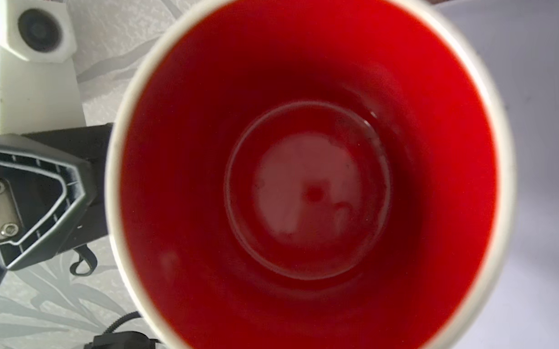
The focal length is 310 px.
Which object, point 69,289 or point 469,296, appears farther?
point 69,289

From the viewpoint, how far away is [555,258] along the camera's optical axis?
0.133m

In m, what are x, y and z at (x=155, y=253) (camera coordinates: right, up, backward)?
(-0.031, -0.018, -0.077)

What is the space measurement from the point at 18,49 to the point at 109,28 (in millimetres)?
476

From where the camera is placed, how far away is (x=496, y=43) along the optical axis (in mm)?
178

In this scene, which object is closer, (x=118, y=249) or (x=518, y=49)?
(x=118, y=249)

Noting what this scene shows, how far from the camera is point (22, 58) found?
0.592 ft

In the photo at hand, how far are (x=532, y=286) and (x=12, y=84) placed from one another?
29.5cm

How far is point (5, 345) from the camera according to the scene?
633 millimetres

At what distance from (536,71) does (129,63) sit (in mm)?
635

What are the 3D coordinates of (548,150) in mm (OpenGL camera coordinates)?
(127, 10, -145)

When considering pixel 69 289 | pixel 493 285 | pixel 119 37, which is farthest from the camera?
pixel 69 289

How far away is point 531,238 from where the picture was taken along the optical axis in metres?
0.143

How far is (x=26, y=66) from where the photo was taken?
186 millimetres

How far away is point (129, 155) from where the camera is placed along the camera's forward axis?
71mm

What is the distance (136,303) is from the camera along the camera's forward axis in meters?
0.064

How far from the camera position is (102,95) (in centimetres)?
59.8

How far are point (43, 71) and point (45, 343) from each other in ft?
2.349

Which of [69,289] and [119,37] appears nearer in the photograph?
[119,37]

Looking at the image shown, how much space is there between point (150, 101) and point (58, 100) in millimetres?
177

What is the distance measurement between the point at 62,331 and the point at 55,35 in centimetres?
71.5

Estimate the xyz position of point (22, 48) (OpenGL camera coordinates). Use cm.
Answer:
(-14.8, 6.8, -17.7)

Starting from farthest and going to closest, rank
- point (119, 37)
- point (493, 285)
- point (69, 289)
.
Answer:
1. point (69, 289)
2. point (119, 37)
3. point (493, 285)
